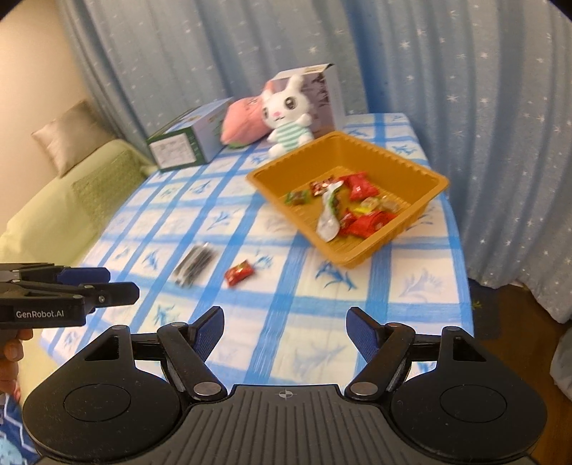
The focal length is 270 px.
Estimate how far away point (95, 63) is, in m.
0.998
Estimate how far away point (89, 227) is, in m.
1.260
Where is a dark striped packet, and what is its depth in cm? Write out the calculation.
Pixel: (193, 264)
Opposite edges: (176, 284), (210, 244)
Size in the image = √((210 − 176)² + (284 − 244)²) = 52 px
True size ≈ 8.6 cm
Depth = focal length × true size ÷ size in the image = 270 × 8.6 ÷ 52 = 44.7 cm
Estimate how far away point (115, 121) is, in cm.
132.9
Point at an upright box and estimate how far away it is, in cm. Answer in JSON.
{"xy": [325, 93], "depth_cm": 54.9}
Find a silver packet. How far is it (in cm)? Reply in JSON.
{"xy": [329, 218], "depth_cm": 39.0}
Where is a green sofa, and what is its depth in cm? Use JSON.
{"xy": [71, 193], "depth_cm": 112.4}
